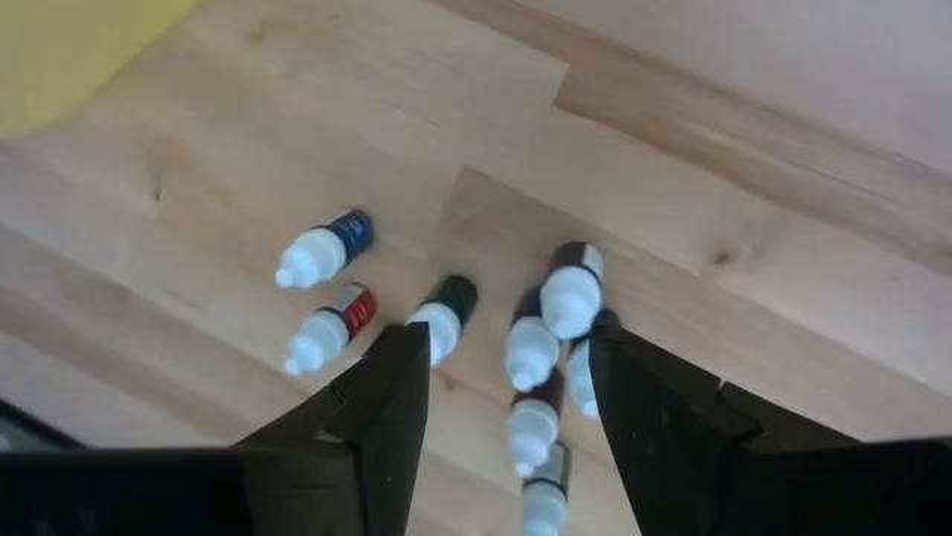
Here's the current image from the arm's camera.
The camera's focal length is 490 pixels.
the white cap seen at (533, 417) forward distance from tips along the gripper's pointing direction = 42 mm
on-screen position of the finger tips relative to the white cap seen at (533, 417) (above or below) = above
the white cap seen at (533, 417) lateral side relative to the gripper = right
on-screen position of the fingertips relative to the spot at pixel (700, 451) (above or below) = above
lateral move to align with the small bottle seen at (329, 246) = 59 mm to the left
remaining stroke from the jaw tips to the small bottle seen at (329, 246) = 60 mm
